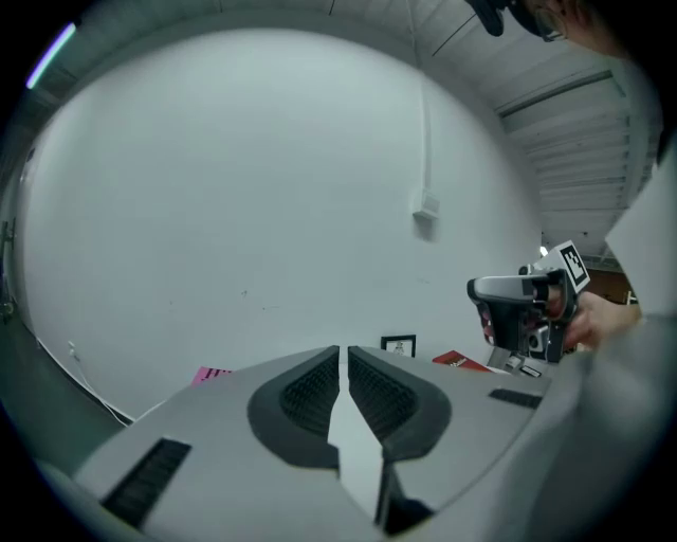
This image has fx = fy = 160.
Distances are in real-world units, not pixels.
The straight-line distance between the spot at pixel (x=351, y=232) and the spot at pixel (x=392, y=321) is 33.7 centimetres.
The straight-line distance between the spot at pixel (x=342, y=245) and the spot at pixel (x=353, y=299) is 16.8 centimetres.
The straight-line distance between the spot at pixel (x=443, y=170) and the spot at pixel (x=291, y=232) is 64.4 centimetres.
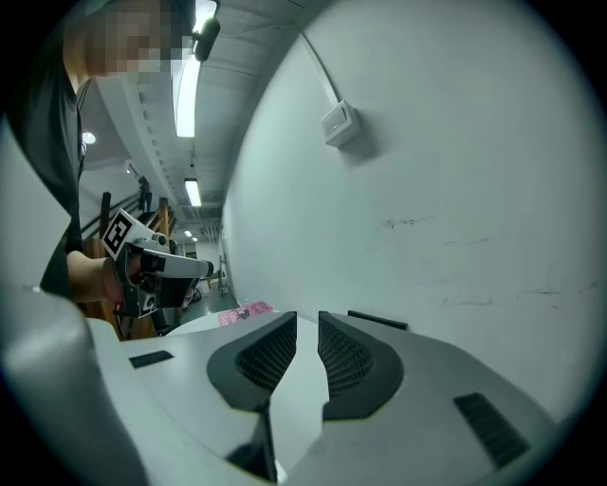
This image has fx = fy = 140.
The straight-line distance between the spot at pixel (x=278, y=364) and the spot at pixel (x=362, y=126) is 43.5 centimetres.
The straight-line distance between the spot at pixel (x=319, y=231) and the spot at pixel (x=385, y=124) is 32.9 centimetres.
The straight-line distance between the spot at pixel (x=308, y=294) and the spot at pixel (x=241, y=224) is 117.1 centimetres.
